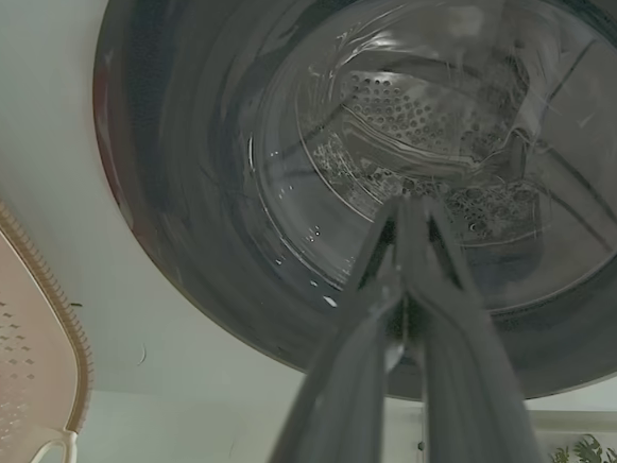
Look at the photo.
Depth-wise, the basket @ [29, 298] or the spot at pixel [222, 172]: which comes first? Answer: the spot at pixel [222, 172]
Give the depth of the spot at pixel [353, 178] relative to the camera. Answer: 44.1 centimeters
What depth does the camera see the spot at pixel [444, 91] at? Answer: 37.6 centimeters
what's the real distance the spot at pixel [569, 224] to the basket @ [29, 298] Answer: 44.6 centimeters
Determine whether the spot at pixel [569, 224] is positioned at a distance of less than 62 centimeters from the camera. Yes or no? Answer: yes
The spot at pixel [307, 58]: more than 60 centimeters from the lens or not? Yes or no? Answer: no
